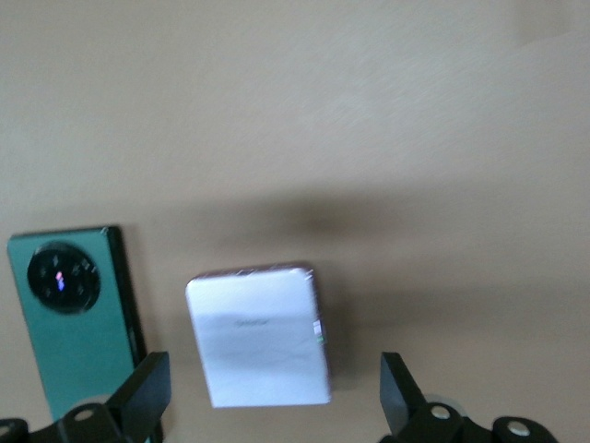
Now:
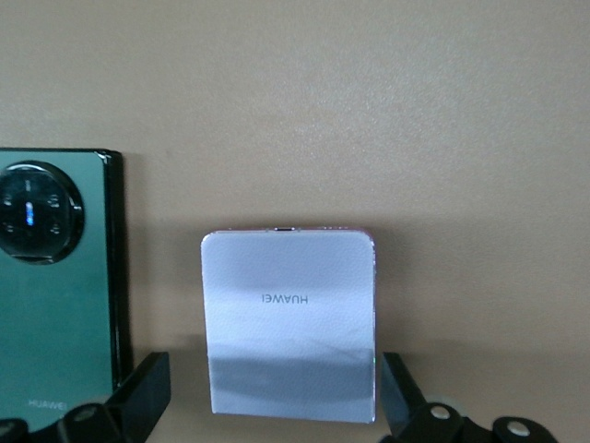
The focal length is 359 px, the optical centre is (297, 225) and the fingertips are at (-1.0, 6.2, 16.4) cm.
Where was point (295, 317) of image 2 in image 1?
[260, 335]
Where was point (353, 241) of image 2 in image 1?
[293, 278]
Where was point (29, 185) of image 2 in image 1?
[56, 260]
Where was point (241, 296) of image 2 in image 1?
[220, 324]
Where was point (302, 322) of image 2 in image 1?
[266, 338]
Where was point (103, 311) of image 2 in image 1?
[124, 343]
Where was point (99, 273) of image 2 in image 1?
[116, 316]
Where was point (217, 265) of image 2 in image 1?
[200, 303]
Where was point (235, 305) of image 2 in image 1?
[217, 331]
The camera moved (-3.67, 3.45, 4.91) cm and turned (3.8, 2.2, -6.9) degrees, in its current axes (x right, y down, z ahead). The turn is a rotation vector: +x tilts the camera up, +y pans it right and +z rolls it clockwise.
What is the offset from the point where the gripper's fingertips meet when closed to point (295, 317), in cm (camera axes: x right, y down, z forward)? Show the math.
Match in image 1: (260, 335)
Lens distortion: small
Corrected for the turn = (260, 335) rotated by (-3.8, -2.2, 6.9) degrees = (230, 356)
Disparity in x = 230 - 295 = -65 px
Pixels from centre = 230 - 297 = -67 px
Depth = (focal length * move right - pixels from centre * move ahead) / disparity = (359 * (-3.67) - (-67) * 4.91) / (-65) = (-1317.53 - (-328.97)) / (-65) = -988.56 / (-65) = 15.2 cm
Right of the camera = (x - centre x) * depth / focal length = (295 - 297) * 15.2 / 359 = -0.1 cm
Down from the camera = (y - centre y) * depth / focal length = (317 - 225) * 15.2 / 359 = 3.9 cm
Offset = (right, down, depth) - fingertips = (-0.1, 3.9, 15.2) - (-1.0, 6.2, 16.4) = (0.9, -2.3, -1.2) cm
If I closed now, would that point be between the fingertips? no
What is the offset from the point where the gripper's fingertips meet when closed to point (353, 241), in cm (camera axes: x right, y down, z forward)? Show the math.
Match in image 1: (293, 278)
Lens distortion: small
Corrected for the turn = (293, 278) rotated by (-3.8, -2.2, 6.9) degrees = (271, 301)
Disparity in x = 271 - 353 = -82 px
Pixels from centre = 271 - 297 = -26 px
Depth = (focal length * move right - pixels from centre * move ahead) / disparity = (359 * (-3.67) - (-26) * 4.91) / (-82) = (-1317.53 - (-127.66)) / (-82) = -1189.87 / (-82) = 14.5 cm
Right of the camera = (x - centre x) * depth / focal length = (353 - 297) * 14.5 / 359 = 2.3 cm
Down from the camera = (y - centre y) * depth / focal length = (241 - 225) * 14.5 / 359 = 0.6 cm
Offset = (right, down, depth) - fingertips = (2.3, 0.6, 14.5) - (-1.0, 6.2, 16.4) = (3.3, -5.6, -1.9) cm
If I closed now, would that point be between the fingertips? no
